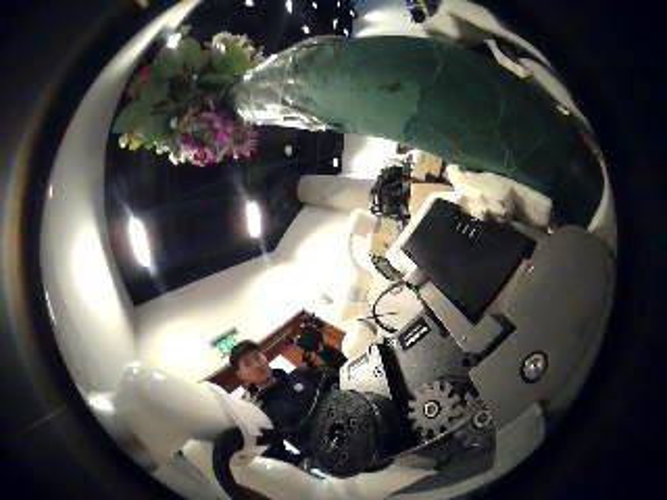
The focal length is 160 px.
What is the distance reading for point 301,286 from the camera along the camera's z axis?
2.202m

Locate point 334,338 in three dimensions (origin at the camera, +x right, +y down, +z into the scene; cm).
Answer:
(5.9, 104.0, 163.2)

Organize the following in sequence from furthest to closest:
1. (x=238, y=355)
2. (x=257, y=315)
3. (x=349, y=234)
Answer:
1. (x=257, y=315)
2. (x=238, y=355)
3. (x=349, y=234)

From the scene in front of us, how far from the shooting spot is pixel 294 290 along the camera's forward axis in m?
2.166

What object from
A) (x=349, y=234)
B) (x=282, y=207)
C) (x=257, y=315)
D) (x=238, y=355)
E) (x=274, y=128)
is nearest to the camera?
(x=349, y=234)

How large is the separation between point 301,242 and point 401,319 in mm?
2021

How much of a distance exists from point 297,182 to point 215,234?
1.943 meters

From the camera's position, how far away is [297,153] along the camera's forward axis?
2.949 meters

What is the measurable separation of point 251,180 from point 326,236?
5.380 feet

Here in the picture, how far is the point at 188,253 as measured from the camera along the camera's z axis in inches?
73.37

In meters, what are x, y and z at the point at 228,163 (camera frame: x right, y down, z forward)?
(-1.592, -1.310, 2.034)

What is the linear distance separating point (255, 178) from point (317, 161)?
1.515 meters

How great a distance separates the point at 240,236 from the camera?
2.560 metres

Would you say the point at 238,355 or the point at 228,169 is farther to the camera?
the point at 228,169

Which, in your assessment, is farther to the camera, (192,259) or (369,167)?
(369,167)

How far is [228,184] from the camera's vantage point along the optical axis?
212.2 cm

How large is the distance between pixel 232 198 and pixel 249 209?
39.5cm

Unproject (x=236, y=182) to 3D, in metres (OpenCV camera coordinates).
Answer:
(-1.500, -1.041, 2.216)

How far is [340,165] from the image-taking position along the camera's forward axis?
12.323ft

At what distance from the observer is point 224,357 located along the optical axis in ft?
3.619

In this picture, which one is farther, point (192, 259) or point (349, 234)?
point (192, 259)

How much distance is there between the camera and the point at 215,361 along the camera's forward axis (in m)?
1.043

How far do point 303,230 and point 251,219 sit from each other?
1021 mm
